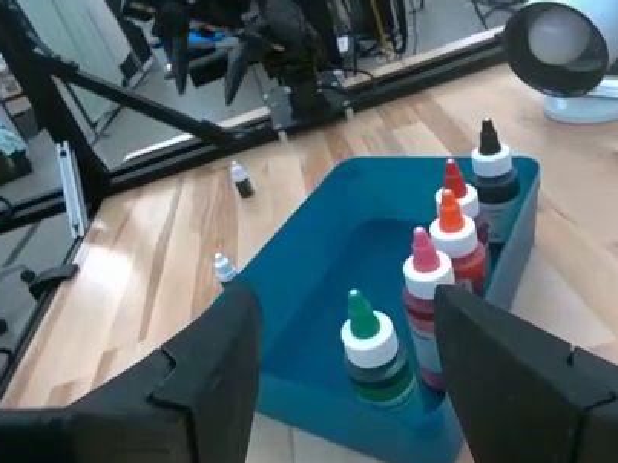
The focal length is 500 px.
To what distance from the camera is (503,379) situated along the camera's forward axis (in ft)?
0.25

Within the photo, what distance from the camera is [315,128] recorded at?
2.531 ft

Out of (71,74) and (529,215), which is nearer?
(529,215)

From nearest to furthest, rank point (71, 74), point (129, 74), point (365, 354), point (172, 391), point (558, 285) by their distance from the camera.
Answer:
point (172, 391) → point (365, 354) → point (558, 285) → point (71, 74) → point (129, 74)

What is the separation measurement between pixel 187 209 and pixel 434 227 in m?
0.44

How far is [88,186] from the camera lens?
0.78m

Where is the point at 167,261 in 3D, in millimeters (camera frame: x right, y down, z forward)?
(-164, 34, 576)

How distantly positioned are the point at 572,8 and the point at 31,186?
378.6 centimetres

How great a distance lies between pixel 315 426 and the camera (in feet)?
1.05

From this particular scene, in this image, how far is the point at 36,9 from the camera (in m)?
4.12

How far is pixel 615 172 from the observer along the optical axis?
46.3 centimetres

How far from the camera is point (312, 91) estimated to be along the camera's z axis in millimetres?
754

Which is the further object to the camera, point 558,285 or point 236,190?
point 236,190

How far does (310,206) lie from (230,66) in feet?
0.64

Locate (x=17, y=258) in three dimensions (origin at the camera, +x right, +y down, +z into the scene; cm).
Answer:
(-166.6, 15.3, 280.5)

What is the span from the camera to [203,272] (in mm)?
535
